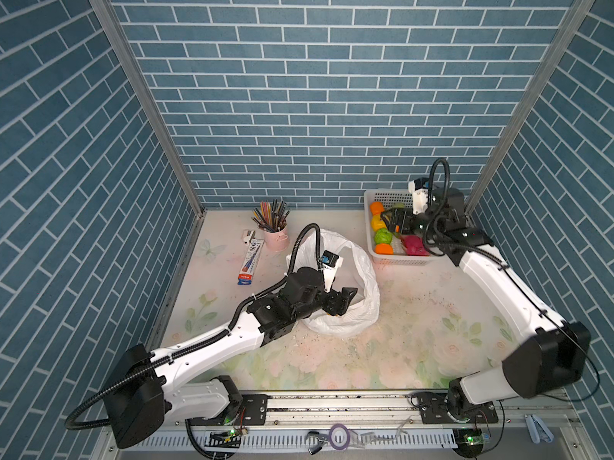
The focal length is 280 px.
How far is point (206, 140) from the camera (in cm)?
101.3
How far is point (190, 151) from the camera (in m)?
1.054
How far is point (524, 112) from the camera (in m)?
0.916
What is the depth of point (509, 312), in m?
0.476
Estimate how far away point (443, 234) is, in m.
0.604
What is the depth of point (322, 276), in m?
0.639
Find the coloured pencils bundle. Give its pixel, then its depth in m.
(266, 215), 1.030 m
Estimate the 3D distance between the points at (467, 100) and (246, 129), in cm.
73.8
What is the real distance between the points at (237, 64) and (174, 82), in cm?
21.0
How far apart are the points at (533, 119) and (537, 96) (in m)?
0.065
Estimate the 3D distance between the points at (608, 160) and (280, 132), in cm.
90.2
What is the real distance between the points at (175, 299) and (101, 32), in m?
0.788
